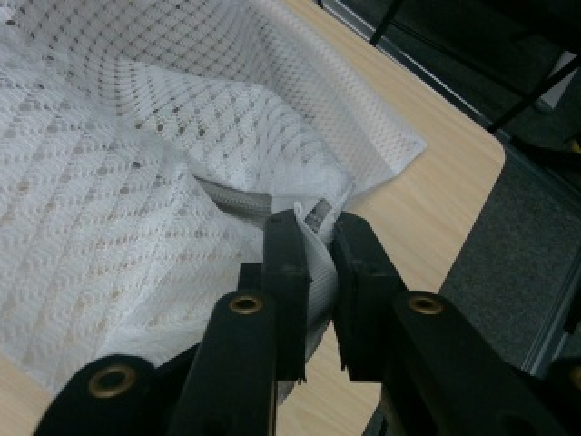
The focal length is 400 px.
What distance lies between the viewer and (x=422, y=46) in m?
1.294

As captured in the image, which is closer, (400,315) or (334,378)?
(400,315)

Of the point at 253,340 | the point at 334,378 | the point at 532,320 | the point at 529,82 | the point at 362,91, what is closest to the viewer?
the point at 253,340

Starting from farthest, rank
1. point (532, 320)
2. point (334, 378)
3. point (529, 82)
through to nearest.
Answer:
point (529, 82)
point (532, 320)
point (334, 378)

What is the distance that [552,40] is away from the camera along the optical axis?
899mm

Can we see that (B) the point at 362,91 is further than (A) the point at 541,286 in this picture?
No

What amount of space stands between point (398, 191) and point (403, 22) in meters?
1.129

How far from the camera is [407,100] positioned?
43.1 centimetres

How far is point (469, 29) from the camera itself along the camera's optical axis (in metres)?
1.365

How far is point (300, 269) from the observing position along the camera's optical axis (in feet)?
0.256

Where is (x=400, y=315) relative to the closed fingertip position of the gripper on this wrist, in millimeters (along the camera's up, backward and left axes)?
(-10, 44, -13)

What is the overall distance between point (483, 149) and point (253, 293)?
0.433 m

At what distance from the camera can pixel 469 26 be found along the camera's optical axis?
1370mm

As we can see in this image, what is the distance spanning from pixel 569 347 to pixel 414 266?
40.54 inches

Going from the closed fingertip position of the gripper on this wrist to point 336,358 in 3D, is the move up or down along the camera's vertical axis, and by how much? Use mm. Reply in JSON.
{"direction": "down", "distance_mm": 116}

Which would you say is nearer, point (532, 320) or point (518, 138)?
point (532, 320)

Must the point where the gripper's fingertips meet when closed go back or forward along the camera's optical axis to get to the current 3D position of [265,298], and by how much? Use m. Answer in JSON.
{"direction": "back", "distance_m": 0.040}

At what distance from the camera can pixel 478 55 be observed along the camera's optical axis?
134.7 cm

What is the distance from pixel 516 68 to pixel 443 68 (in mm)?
293

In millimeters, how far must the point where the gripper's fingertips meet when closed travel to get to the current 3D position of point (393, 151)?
313

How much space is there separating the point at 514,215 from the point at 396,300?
1286 millimetres

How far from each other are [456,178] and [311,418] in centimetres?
27.6

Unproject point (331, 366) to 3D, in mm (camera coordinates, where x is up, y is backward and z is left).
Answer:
(-128, -342, -35)

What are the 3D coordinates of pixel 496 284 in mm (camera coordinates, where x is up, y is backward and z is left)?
(-185, -1116, -575)

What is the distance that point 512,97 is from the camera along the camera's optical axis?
131.6 centimetres

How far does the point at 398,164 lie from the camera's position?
15.74 inches

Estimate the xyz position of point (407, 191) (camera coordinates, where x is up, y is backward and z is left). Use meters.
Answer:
(0.027, -0.402, -0.118)
